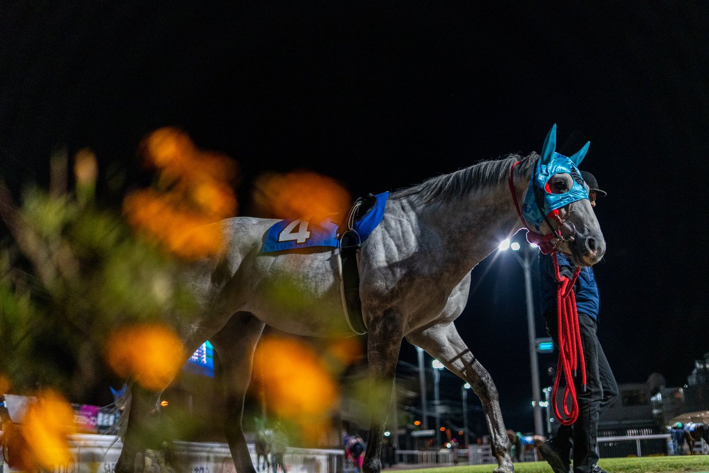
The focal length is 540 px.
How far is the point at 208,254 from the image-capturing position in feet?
16.8

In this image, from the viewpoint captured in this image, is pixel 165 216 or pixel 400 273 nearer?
pixel 400 273

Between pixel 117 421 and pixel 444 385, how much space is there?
224ft

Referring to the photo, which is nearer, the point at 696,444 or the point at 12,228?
the point at 12,228

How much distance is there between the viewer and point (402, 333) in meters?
4.11

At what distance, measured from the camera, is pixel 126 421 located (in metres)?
5.09

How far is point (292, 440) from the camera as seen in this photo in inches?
813

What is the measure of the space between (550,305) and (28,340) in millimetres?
11557

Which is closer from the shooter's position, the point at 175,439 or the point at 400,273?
the point at 400,273

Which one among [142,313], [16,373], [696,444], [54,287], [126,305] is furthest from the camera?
[696,444]

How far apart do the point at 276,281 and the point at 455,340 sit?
1.62 metres

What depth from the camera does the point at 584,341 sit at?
3.83m

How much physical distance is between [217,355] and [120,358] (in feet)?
7.56

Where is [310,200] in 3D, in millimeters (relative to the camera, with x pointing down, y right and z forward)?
(-1177, -1426, 17531)

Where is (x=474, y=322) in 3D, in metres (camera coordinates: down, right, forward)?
(5.64, 7.89, 35.50)

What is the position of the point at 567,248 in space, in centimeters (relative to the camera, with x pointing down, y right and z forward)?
(8, 150, 380)

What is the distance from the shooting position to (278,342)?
20500mm

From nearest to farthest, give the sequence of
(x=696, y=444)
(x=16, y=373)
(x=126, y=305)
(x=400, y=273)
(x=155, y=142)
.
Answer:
(x=400, y=273), (x=126, y=305), (x=16, y=373), (x=155, y=142), (x=696, y=444)

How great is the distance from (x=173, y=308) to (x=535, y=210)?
3.27m

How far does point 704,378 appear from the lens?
1200 inches

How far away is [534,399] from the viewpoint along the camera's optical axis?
1633cm

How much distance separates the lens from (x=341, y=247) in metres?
4.50

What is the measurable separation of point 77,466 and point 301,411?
20360 millimetres
